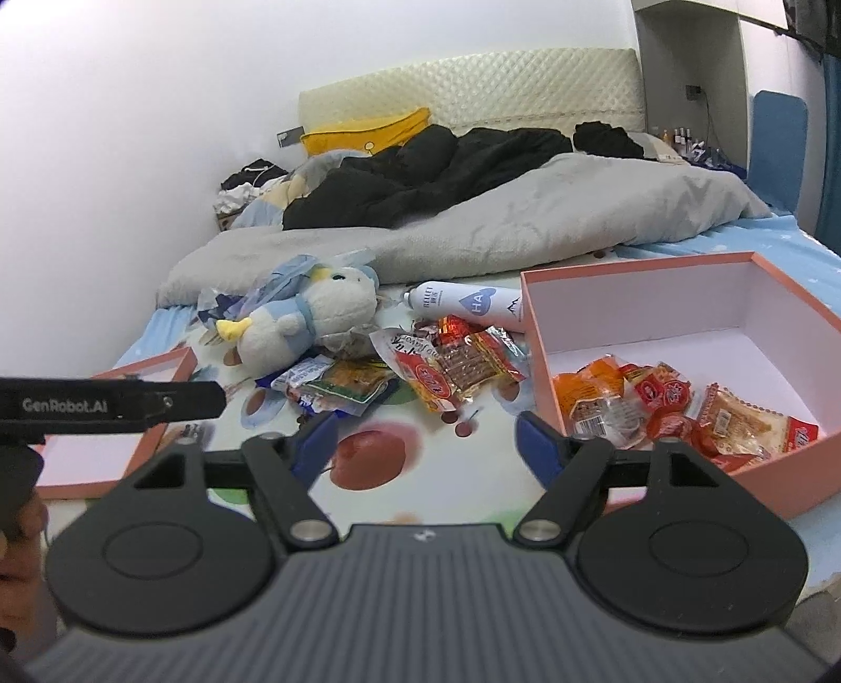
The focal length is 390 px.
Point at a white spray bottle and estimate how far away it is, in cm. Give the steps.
Location: (483, 304)
Edge pixels: (463, 318), (468, 284)
Size in pixels = sqrt((468 - 463)^2 + (318 - 284)^2) = 34 px
Actual size ≈ 4.9 cm
Distance = focal length * actual size / size in pixels = 390 * 4.9 / 34 = 56.2 cm
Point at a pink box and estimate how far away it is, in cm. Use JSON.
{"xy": [731, 321], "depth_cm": 42.5}
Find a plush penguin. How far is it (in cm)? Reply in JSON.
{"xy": [334, 300], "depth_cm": 54.0}
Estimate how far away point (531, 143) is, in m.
0.897
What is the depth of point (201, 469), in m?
0.070
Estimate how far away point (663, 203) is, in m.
0.633
